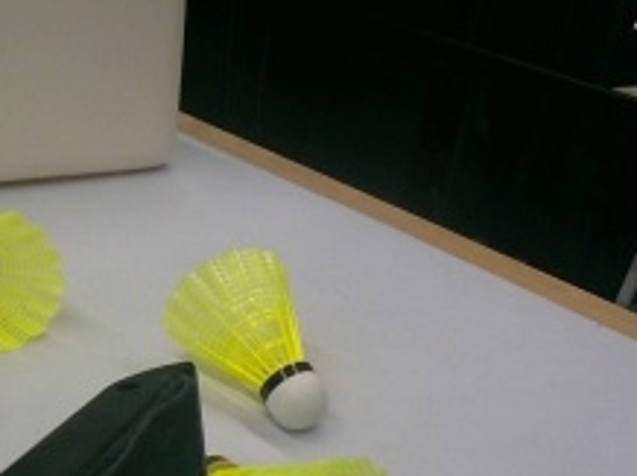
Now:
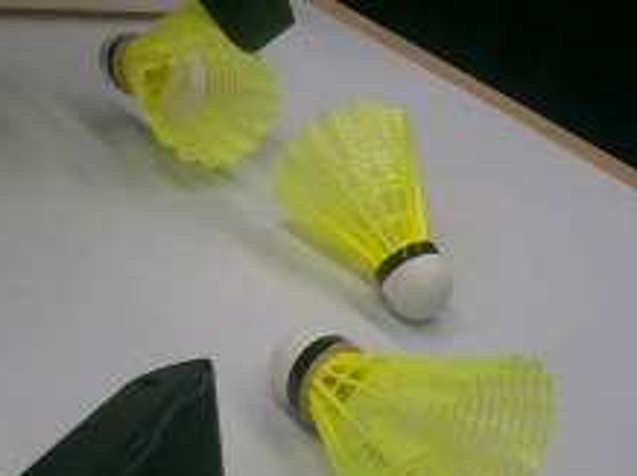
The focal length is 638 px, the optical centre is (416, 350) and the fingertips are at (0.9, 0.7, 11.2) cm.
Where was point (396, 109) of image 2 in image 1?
[267, 253]
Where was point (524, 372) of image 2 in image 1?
[366, 469]
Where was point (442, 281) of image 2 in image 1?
[317, 394]
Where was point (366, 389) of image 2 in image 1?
out of view
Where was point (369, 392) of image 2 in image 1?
out of view
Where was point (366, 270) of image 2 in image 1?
[252, 389]
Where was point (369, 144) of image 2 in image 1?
[244, 285]
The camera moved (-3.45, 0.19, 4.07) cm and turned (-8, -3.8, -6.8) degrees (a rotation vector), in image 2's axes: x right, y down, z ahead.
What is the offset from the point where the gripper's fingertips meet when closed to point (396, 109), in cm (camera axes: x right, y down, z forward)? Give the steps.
Same point in image 1: (267, 253)
Lens distortion: small
Corrected for the turn = (267, 253) rotated by (8, 3.8, 6.8) degrees = (325, 146)
Disparity in x = 325 - 396 = -71 px
Pixels from centre = 325 - 416 = -91 px
Depth = (focal length · move right - pixels from centre · move ahead) / disparity = (638 · (-3.45) - (-91) · 4.07) / (-71) = (-2201.1 - (-370.37)) / (-71) = -1830.73 / (-71) = 25.8 cm
Right of the camera = (x - centre x) · depth / focal length = (396 - 416) · 25.8 / 638 = -0.8 cm
Down from the camera = (y - centre y) · depth / focal length = (109 - 350) · 25.8 / 638 = -9.7 cm
Offset = (right, down, depth) - fingertips = (-0.8, -9.7, 25.8) - (0.9, 0.7, 11.2) = (-1.7, -10.4, 14.6) cm
Is that point where the fingertips would close? no
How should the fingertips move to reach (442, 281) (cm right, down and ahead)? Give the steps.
Same point in image 1: (317, 394)
Lens distortion: small
Corrected for the turn = (317, 394) rotated by (8, 3.8, 6.8) degrees = (361, 295)
Disparity in x = 361 - 442 = -81 px
Pixels from centre = 361 - 416 = -55 px
Depth = (focal length · move right - pixels from centre · move ahead) / disparity = (638 · (-3.45) - (-55) · 4.07) / (-81) = (-2201.1 - (-223.85)) / (-81) = -1977.25 / (-81) = 24.4 cm
Right of the camera = (x - centre x) · depth / focal length = (442 - 416) · 24.4 / 638 = 1.0 cm
Down from the camera = (y - centre y) · depth / focal length = (281 - 350) · 24.4 / 638 = -2.6 cm
Offset = (right, down, depth) - fingertips = (1.0, -2.6, 24.4) - (0.9, 0.7, 11.2) = (0.1, -3.3, 13.2) cm
Is that point where the fingertips would close? no
